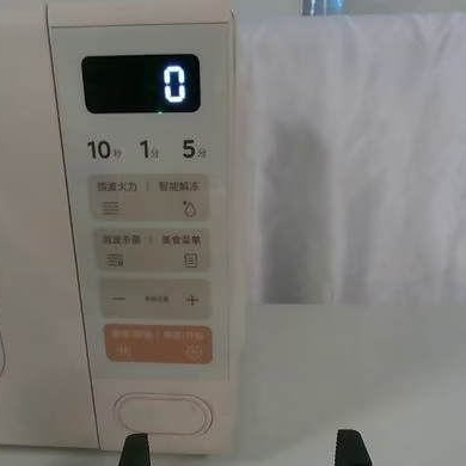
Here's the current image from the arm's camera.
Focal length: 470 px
How long is the button in cm?
Answer:
From one end to the other, the button is roughly 5.8 cm.
